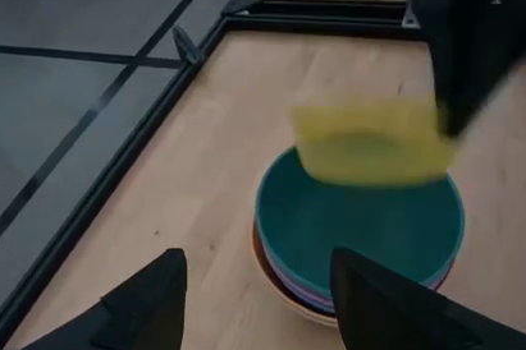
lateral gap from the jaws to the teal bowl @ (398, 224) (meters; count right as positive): 0.135
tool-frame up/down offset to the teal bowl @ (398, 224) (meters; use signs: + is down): 0.085
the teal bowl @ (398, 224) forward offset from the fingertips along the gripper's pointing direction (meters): 0.223
